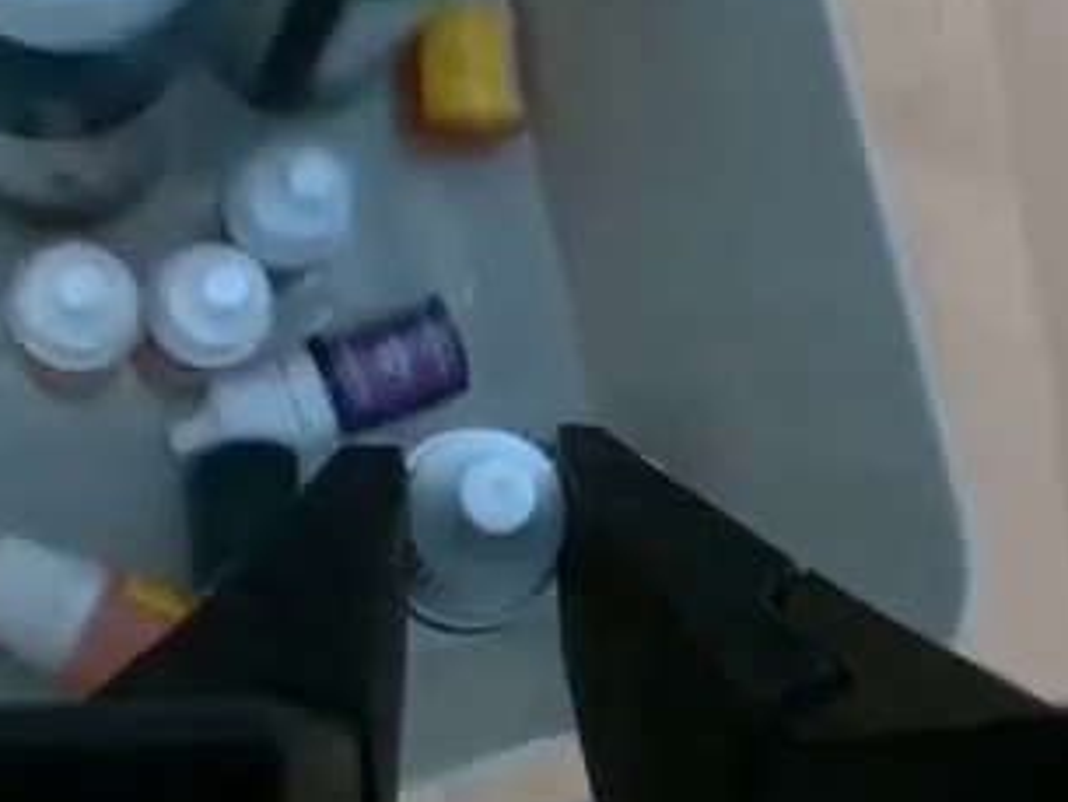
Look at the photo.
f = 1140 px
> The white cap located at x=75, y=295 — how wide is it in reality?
20 mm
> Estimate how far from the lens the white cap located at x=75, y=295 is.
176 mm
